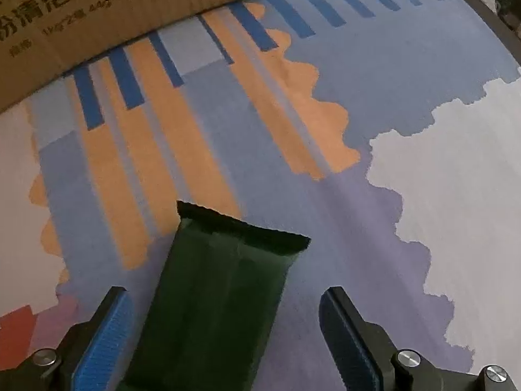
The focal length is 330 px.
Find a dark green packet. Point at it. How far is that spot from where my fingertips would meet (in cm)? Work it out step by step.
Where the fingertips would meet: pixel (228, 292), depth ≈ 12.9 cm
Dark green packet: pixel (193, 368), depth ≈ 11.7 cm
Forward = object depth - fingertip depth = 11.7 - 12.9 = -1.2 cm
Right of the fingertips ≈ -1.4 cm
Down from the fingertips ≈ 2.9 cm
Straight-line distance = √(forward² + right² + down²) = √((-1.2)² + (-1.4)² + 2.9²) = 3.4 cm
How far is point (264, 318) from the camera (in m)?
0.120
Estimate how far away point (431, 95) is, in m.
0.149
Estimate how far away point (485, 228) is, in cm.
12.7
